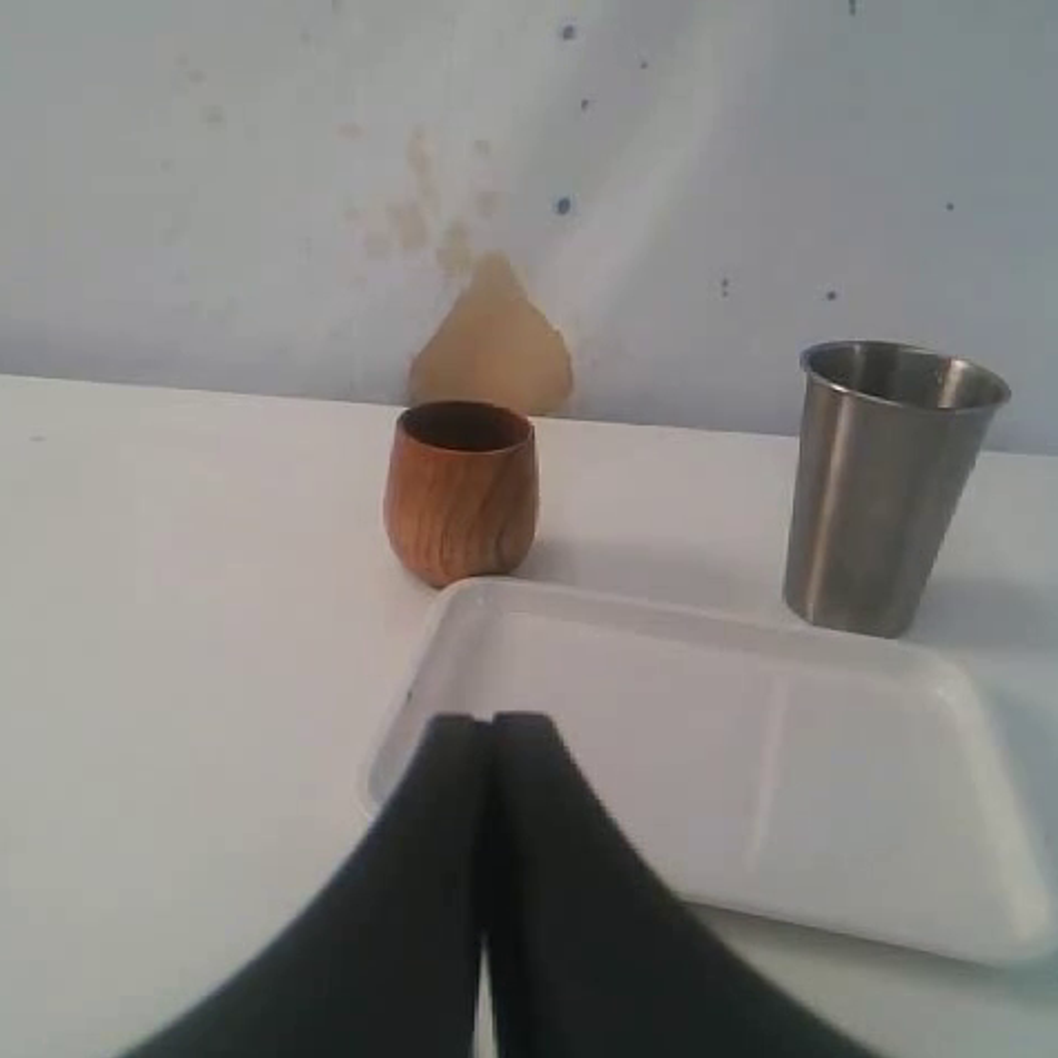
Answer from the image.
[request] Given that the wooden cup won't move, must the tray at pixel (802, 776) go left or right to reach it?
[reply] left
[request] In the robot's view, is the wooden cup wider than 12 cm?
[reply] no
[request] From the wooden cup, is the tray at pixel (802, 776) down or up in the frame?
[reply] down
